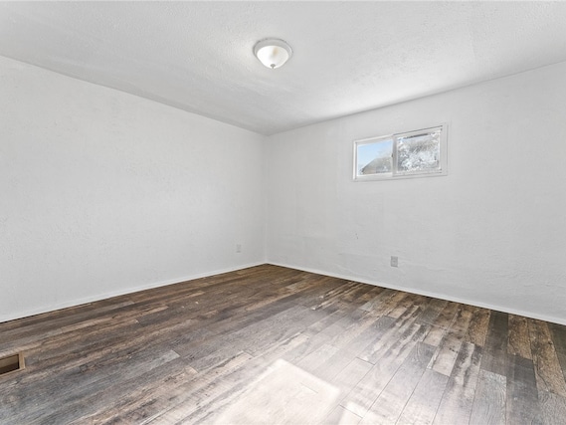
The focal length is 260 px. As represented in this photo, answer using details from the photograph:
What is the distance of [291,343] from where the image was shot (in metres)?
2.03

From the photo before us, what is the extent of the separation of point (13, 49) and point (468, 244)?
4842mm

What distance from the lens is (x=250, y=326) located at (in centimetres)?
231

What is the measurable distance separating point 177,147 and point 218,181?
0.81 metres

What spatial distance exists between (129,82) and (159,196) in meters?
1.37

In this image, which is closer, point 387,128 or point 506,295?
point 506,295

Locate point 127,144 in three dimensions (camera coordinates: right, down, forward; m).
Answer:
(-1.90, -0.83, 3.13)

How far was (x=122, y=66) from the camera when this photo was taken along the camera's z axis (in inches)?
98.0

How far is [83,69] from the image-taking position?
100 inches

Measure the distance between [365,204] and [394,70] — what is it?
176 cm

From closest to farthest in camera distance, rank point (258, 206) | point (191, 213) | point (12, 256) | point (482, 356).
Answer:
point (482, 356)
point (12, 256)
point (191, 213)
point (258, 206)

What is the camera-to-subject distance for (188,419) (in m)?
1.27

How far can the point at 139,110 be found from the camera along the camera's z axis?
3.21 meters

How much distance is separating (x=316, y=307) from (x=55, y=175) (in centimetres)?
306

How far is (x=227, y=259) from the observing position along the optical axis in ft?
14.2

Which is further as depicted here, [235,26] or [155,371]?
[235,26]

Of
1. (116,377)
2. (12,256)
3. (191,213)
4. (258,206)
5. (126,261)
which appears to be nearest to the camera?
(116,377)

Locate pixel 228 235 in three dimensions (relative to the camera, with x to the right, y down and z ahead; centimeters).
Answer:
(-93, 39, 435)

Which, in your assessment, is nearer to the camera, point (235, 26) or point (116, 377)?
point (116, 377)

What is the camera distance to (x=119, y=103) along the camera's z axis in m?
3.04

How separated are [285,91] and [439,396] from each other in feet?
9.99

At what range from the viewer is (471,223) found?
294 cm

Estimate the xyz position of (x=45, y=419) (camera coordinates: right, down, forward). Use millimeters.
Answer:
(-1173, 1020, 1255)
